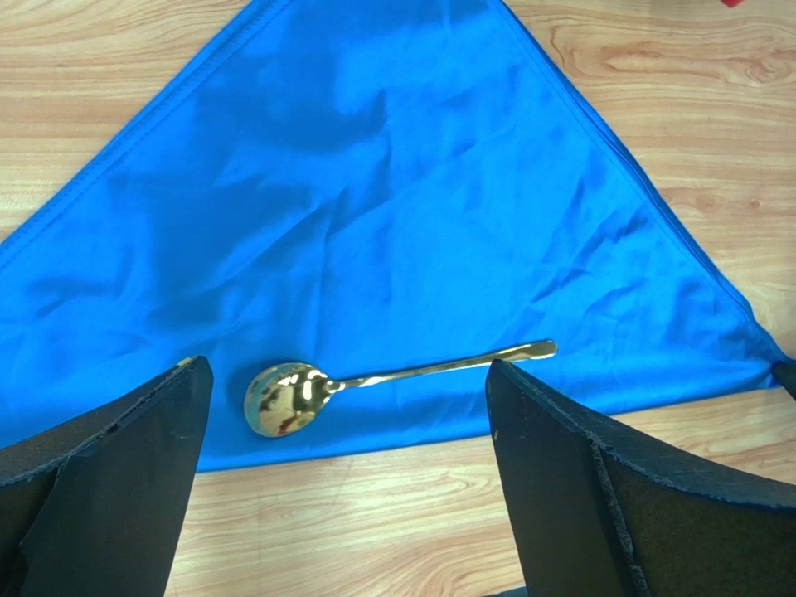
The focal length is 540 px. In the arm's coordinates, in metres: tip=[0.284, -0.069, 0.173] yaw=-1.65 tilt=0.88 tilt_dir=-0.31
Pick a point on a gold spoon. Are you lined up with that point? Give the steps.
Gold spoon: pixel (289, 390)
Going straight down, the gripper lands at: (271, 328)
Gap right in the image: about 0.009 m
Gap up in the image: about -0.033 m
Image right, in the arm's axes = (cos(yaw), sin(yaw)) = (cos(-1.65), sin(-1.65)) = (-0.079, -0.997)
Image up, in the arm's axes = (-sin(yaw), cos(yaw)) = (0.997, -0.079)
Move = gap right * image right + gap up * image up = 0.009 * (-0.079, -0.997) + (-0.033) * (0.997, -0.079) = (-0.034, -0.006) m
New position = tip + move = (0.284, -0.069) + (-0.034, -0.006) = (0.250, -0.075) m
Distance to move = sqrt((-0.034)^2 + (-0.006)^2) = 0.035 m
Lined up (within 0.02 m)? 0.035 >= 0.02, so no
